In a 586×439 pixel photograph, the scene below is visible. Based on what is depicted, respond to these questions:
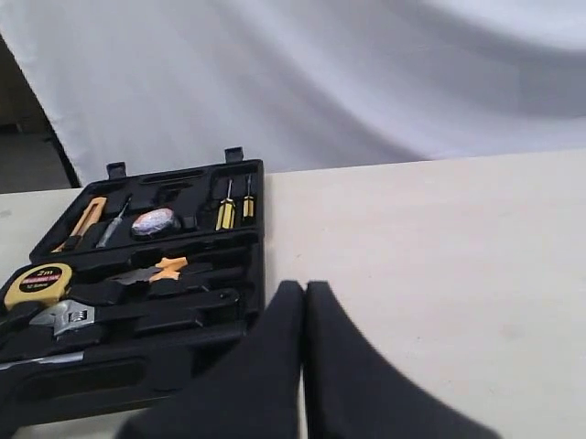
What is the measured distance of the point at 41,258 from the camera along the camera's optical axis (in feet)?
1.713

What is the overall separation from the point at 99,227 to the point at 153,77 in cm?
61.3

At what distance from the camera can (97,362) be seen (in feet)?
1.179

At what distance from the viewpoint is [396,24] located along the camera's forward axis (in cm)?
99.4

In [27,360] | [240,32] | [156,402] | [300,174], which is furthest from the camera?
[240,32]

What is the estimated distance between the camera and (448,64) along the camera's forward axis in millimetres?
1031

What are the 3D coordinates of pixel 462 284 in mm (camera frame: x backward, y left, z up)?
(-423, -159, -79)

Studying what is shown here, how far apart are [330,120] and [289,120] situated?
0.328ft

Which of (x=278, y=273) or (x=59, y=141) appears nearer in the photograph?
(x=278, y=273)

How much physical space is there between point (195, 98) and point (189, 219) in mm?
621

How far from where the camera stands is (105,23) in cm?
102.6

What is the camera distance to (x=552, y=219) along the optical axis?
496 mm

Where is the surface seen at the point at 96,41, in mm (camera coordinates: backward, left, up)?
(-1052, 452, 368)

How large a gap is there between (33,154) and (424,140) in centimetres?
332.1

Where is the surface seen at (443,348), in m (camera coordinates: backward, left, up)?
(-0.359, -0.119, -0.117)

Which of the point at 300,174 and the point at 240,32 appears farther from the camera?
the point at 240,32

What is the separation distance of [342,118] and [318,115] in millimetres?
61

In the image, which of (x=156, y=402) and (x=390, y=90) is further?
(x=390, y=90)

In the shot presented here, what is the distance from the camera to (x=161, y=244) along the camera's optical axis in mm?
509

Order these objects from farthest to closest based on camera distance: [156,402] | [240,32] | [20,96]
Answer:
1. [20,96]
2. [240,32]
3. [156,402]

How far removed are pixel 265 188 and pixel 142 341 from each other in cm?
34.0

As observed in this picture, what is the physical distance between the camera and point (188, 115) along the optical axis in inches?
44.46

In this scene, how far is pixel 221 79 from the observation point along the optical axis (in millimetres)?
1081
